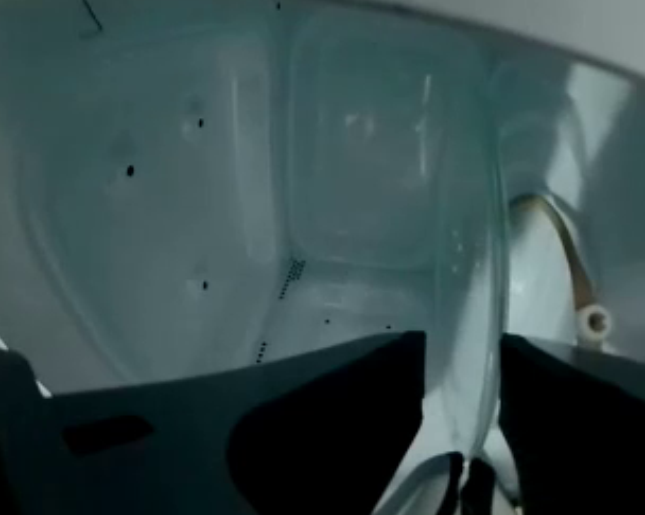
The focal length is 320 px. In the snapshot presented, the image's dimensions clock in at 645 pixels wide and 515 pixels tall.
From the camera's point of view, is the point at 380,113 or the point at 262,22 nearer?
the point at 262,22

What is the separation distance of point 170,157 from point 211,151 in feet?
0.118

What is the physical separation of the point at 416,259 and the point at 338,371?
299mm

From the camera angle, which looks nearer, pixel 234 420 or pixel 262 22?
pixel 234 420

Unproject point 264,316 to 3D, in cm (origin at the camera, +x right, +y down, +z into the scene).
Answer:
(-5.6, 5.6, 33.1)

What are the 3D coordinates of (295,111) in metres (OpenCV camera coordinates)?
(-0.030, -0.127, 0.278)

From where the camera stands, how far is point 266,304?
33.8cm

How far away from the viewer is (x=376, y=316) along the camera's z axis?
1.164 ft

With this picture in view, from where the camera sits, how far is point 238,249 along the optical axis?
292mm

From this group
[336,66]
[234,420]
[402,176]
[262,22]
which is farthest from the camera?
[402,176]

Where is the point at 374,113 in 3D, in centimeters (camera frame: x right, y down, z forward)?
(3.9, -12.4, 26.1)

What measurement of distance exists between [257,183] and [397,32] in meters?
0.172

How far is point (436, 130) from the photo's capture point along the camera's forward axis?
0.245 m

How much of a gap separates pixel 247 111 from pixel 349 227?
0.545ft

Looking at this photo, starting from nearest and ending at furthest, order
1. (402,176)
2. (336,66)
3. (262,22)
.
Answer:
(262,22) → (336,66) → (402,176)

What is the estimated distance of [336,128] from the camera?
28.1cm

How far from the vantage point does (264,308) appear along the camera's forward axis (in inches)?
13.14

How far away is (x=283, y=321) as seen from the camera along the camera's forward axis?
1.120 feet

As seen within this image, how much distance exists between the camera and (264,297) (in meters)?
0.338

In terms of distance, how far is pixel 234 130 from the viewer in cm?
23.4

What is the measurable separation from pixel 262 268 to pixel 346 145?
0.472ft

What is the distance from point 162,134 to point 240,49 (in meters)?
0.077
